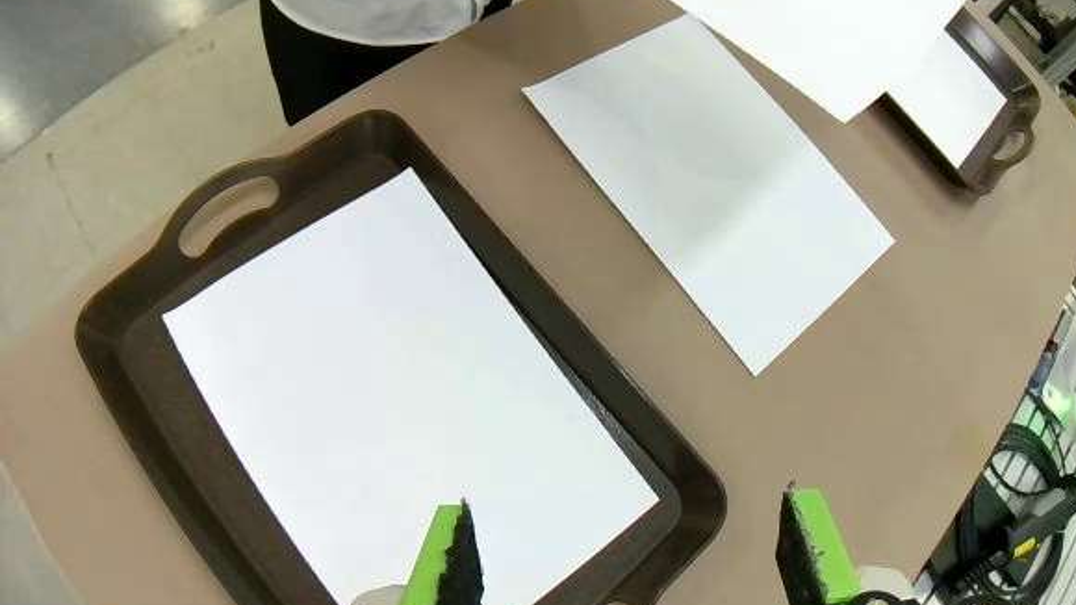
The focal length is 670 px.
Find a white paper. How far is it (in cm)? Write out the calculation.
Pixel: (739, 205)
Endpoints: (613, 51), (825, 309)
Span in the image = sqrt((825 - 613)^2 + (309 - 51)^2) = 334 px
Actual span ≈ 29.1 cm
Depth = focal length * actual span / span in the image = 670 * 29.1 / 334 = 58.4 cm
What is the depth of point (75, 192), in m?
1.21
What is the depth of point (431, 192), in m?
0.47
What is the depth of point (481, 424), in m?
0.43
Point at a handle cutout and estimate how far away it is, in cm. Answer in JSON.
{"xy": [249, 195], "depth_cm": 43.8}
